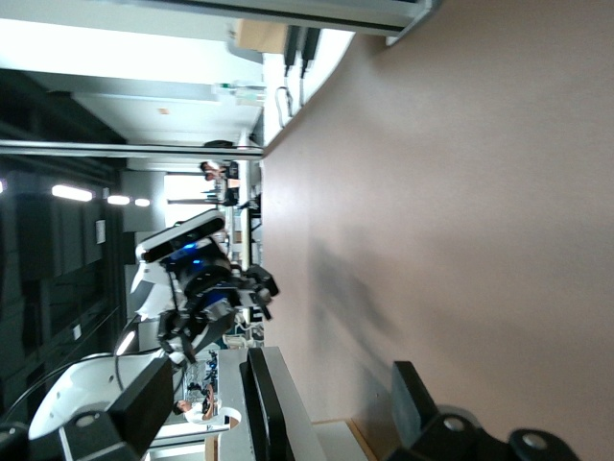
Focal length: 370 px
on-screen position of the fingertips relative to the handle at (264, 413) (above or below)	above
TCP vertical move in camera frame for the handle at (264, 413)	down
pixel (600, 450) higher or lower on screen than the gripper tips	lower
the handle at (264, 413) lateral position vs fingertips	left: 0.9 inches
